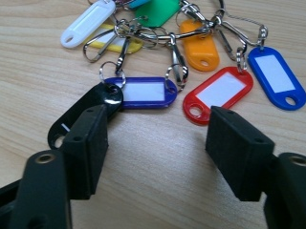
Is the white tag at (87, 23) nearer the camera than the red tag at (216, 93), or is it the reverse? Reply in plain English.

Between the white tag at (87, 23) and the red tag at (216, 93), the one closer to the camera is the red tag.

wondering how long the blue tag at (277, 76) is
A rough figure will do. Reply in plain English.

Tip to tip, the blue tag at (277, 76) measures about 5cm.

